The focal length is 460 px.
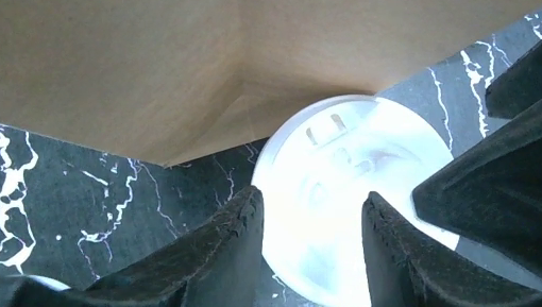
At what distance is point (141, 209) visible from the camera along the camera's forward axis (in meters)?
0.297

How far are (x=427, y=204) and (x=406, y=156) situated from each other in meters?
0.048

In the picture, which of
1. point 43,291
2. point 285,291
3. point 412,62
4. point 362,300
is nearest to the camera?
point 43,291

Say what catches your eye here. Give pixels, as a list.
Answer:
- brown bag [195,3]

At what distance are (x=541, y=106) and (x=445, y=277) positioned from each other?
0.048 meters

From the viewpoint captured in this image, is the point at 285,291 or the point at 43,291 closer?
the point at 43,291

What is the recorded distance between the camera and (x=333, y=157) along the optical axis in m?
0.172

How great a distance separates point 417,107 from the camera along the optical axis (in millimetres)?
311

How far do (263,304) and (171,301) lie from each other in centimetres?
24.3

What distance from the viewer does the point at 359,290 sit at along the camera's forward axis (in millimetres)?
164

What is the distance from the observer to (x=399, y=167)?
0.576ft

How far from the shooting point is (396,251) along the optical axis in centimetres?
9.1

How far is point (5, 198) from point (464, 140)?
0.980 feet

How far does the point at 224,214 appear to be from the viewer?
120 millimetres

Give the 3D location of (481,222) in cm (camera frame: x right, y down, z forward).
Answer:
(5.8, 1.9, 12.1)

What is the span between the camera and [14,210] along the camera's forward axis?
29.5 cm

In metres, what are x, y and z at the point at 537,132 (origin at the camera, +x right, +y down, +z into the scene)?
(0.057, -0.005, 0.093)

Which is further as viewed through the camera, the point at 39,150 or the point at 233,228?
the point at 39,150
